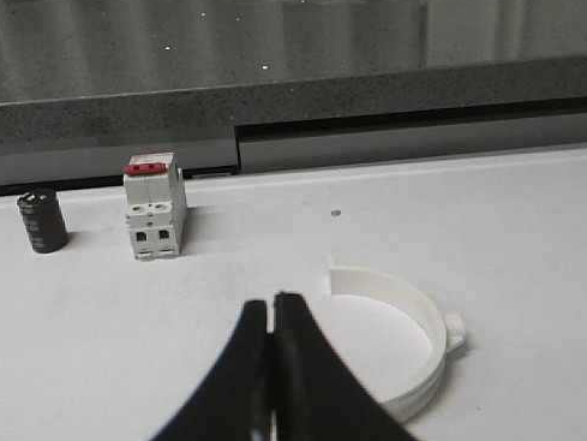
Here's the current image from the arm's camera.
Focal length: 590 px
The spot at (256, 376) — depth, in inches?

3.4in

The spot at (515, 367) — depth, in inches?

13.8in

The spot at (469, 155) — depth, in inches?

23.2in

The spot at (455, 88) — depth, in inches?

21.2in

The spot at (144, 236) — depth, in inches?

17.9in

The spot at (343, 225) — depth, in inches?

19.4in

